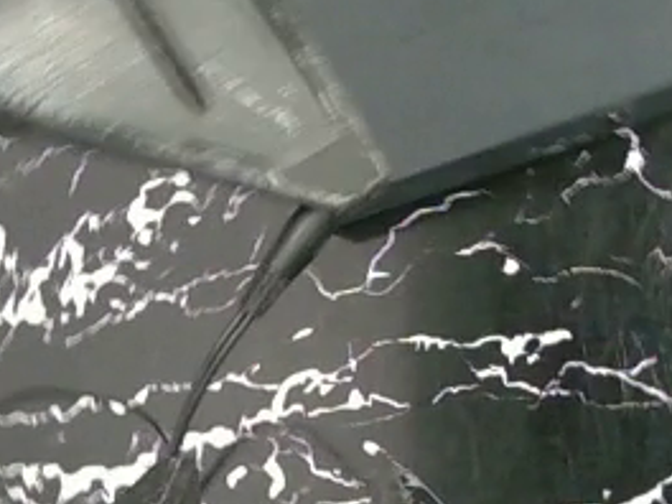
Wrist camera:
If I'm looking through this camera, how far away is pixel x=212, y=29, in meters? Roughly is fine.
0.19 meters

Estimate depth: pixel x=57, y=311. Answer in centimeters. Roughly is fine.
51 centimeters

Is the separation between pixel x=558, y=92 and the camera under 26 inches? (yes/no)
Yes

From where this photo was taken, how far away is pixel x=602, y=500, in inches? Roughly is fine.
13 inches

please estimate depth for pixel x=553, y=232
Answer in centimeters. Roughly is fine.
37 centimeters

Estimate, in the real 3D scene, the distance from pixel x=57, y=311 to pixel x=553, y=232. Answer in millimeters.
263 millimeters

